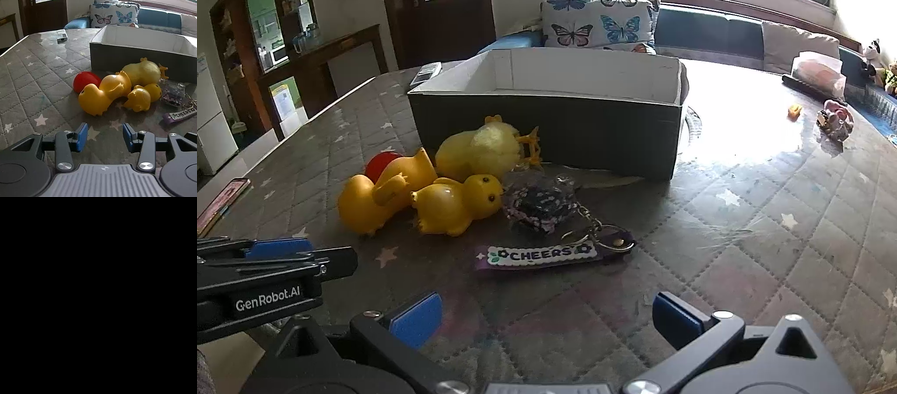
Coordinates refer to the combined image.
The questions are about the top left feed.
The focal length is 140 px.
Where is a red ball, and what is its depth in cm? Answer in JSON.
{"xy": [86, 79], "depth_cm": 26.6}
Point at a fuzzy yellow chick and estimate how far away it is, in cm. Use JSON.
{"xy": [142, 72], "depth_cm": 25.1}
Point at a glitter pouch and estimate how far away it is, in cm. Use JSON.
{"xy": [173, 94], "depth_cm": 23.6}
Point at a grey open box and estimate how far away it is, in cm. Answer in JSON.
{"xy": [120, 57], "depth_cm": 29.9}
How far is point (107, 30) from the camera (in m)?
0.440
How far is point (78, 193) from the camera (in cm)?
4.4
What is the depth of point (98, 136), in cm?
19.8
